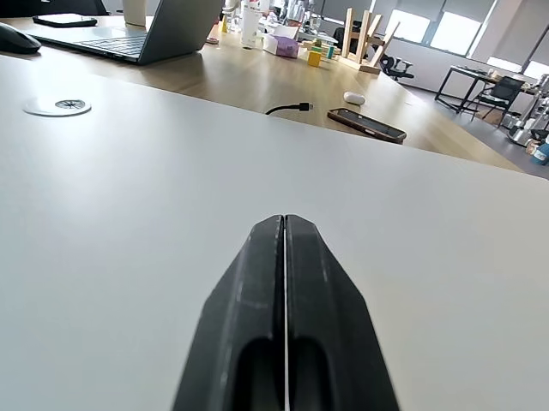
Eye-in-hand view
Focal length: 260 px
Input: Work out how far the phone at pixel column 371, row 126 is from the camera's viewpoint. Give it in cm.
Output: Depth: 52.7 cm.
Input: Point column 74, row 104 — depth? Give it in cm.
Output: It's about 30.0 cm away.
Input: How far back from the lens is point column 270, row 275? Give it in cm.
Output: I'd estimate 6.6 cm.
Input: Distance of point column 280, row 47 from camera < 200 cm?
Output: Yep
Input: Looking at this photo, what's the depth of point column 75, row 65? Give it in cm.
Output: About 44.0 cm from the camera.
